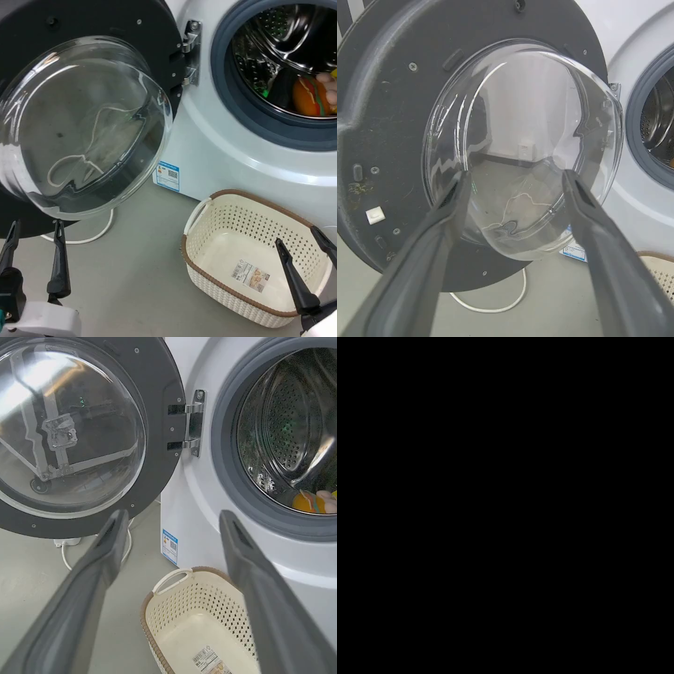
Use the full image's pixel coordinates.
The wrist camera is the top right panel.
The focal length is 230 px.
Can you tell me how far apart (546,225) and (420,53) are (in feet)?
0.85

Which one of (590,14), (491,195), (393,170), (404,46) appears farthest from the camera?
(590,14)

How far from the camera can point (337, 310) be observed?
667mm

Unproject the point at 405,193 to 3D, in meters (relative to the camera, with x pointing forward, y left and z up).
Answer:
(0.254, 0.107, -0.027)

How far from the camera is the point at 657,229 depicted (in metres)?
0.53

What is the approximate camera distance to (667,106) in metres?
0.73

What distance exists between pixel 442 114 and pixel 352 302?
72.3 cm

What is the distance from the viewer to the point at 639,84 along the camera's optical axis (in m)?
0.44

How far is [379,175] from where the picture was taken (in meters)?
0.23

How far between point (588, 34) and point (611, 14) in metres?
0.12

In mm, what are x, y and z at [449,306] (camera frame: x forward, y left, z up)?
(654, 155, -391)

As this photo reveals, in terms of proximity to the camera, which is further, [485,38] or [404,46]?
[485,38]

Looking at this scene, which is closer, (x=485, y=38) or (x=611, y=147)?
(x=485, y=38)

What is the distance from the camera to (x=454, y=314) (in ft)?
2.08

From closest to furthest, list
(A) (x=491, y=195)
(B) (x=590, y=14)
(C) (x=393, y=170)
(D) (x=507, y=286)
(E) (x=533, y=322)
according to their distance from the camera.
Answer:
(C) (x=393, y=170) → (A) (x=491, y=195) → (B) (x=590, y=14) → (E) (x=533, y=322) → (D) (x=507, y=286)

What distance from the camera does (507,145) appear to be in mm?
291

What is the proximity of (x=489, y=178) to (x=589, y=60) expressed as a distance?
0.842 feet

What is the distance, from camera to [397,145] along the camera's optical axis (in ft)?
0.77

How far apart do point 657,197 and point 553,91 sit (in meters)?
0.40

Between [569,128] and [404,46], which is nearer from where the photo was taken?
[404,46]

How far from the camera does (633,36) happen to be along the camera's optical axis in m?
0.40

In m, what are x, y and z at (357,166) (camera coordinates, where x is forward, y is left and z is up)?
(0.217, 0.137, 0.001)

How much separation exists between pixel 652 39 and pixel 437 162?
0.45 m
